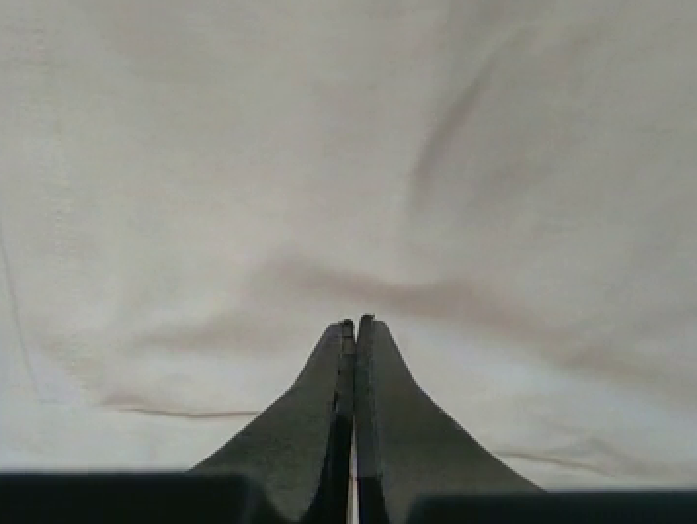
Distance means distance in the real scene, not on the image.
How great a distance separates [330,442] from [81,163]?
134 mm

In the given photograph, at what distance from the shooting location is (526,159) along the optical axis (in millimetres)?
174

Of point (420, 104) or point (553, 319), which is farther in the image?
point (553, 319)

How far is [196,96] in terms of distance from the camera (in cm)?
17.8

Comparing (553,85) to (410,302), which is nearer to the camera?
(553,85)

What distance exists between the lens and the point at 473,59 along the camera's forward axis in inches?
6.43

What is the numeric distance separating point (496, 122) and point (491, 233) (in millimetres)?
29

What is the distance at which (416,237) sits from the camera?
0.191 m

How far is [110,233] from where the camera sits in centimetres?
20.7

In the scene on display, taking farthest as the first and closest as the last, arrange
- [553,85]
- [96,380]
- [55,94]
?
1. [96,380]
2. [55,94]
3. [553,85]

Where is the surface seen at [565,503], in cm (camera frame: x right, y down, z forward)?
(0.9, 1.0, 3.3)

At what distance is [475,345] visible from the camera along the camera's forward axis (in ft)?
0.674

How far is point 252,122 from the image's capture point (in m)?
0.180

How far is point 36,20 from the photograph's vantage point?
172 millimetres

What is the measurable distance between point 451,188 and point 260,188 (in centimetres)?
4.7

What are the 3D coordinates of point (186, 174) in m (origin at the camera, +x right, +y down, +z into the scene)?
(-0.040, -0.022, 0.192)

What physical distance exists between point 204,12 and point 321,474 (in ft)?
0.391

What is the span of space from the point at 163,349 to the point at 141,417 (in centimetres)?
3.2

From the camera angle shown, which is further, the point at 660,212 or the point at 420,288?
the point at 420,288

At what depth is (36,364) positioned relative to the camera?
238 mm

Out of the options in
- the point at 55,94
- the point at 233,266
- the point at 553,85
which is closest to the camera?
the point at 553,85

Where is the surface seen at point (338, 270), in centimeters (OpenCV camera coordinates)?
(-0.2, 0.2, 20.0)

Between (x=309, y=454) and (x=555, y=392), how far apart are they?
139 mm
